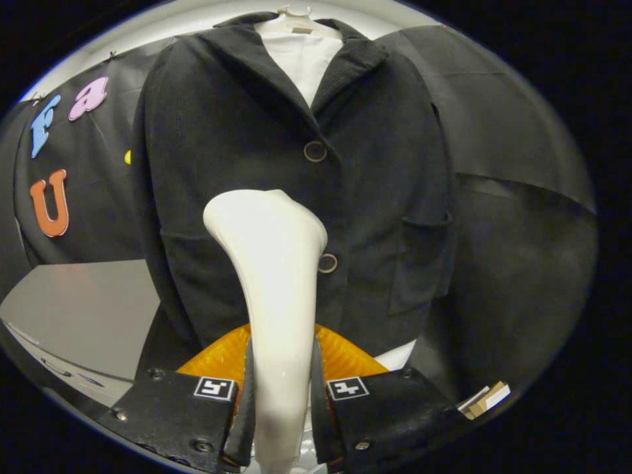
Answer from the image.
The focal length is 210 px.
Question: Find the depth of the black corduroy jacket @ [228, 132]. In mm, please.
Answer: 150 millimetres.

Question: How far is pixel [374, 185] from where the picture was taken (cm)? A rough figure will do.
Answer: 21 centimetres.

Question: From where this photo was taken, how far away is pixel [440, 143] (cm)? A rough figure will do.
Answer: 22 centimetres.

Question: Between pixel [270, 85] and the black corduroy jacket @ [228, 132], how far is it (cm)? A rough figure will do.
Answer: 6 centimetres.

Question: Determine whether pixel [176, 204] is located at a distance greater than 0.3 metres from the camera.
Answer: No.

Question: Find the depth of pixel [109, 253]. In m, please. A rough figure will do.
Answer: 0.50 metres.

